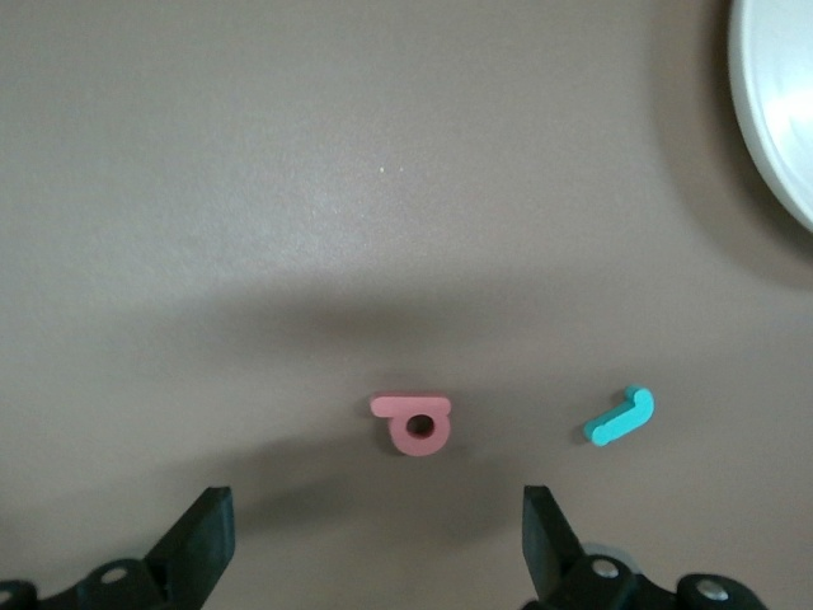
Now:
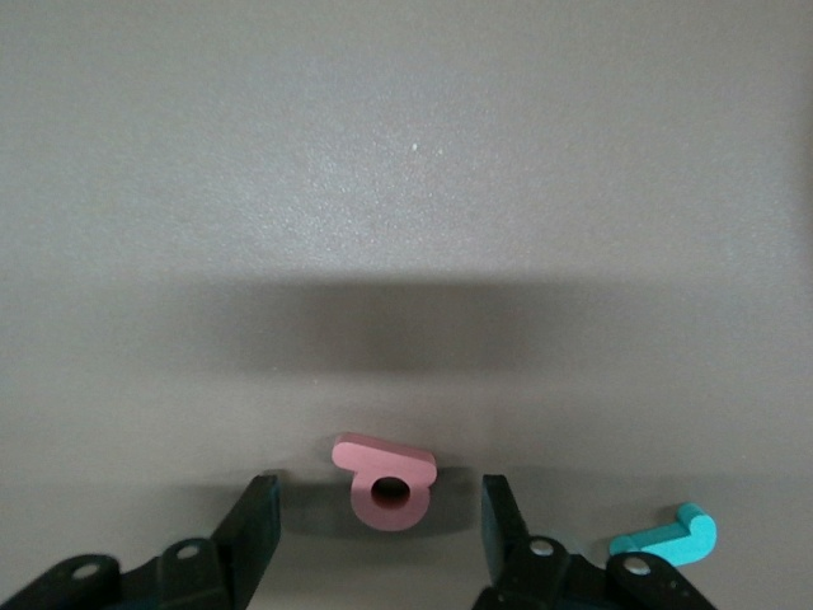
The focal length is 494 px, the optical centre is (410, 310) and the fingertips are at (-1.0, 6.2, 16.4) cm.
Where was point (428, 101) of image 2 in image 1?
[384, 133]
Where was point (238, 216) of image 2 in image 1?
[260, 248]
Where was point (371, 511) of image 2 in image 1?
[409, 443]
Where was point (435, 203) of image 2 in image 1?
[405, 208]
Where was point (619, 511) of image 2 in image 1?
[584, 403]
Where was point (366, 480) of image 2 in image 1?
[401, 421]
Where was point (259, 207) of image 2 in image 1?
[275, 237]
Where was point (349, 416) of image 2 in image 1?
[377, 378]
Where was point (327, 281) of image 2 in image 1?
[339, 282]
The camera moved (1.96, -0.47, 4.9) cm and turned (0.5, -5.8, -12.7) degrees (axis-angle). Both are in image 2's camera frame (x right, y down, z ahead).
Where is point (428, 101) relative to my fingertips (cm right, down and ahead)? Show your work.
Same point in image 1: (384, 133)
Lens distortion: small
With the camera's turn undone = (384, 133) rotated by (-0.5, 5.8, 12.7) degrees = (473, 141)
Parallax in x = 473 − 428 = 45 px
Pixels from centre = 473 − 410 = 63 px
Depth = (focal length × move right − pixels from centre × move ahead) / parallax = (494 × 1.96 − 63 × 4.9) / 45 = (968.24 − 308.7) / 45 = 659.54 / 45 = 14.7 cm
Right of the camera = (x − centre x) × depth / focal length = (428 − 410) × 14.7 / 494 = 0.5 cm
Down from the camera = (y − centre y) × depth / focal length = (101 − 310) × 14.7 / 494 = -6.2 cm
From the fingertips = (right, down, depth) − fingertips = (0.5, -6.2, 14.7) − (-1.0, 6.2, 16.4) = (1.5, -12.4, -1.7) cm
Between the fingers? no
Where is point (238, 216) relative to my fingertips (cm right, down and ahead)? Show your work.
Same point in image 1: (260, 248)
Lens distortion: small
With the camera's turn undone = (260, 248) rotated by (-0.5, 5.8, 12.7) degrees = (329, 229)
Parallax in x = 329 − 238 = 91 px
Pixels from centre = 329 − 410 = -81 px
Depth = (focal length × move right − pixels from centre × move ahead) / parallax = (494 × 1.96 − (-81) × 4.9) / 91 = (968.24 − (-396.9)) / 91 = 1365.14 / 91 = 15.0 cm
Right of the camera = (x − centre x) × depth / focal length = (238 − 410) × 15.0 / 494 = -5.2 cm
Down from the camera = (y − centre y) × depth / focal length = (216 − 310) × 15.0 / 494 = -2.9 cm
From the fingertips = (right, down, depth) − fingertips = (-5.2, -2.9, 15.0) − (-1.0, 6.2, 16.4) = (-4.2, -9.1, -1.4) cm
Between the fingers? no
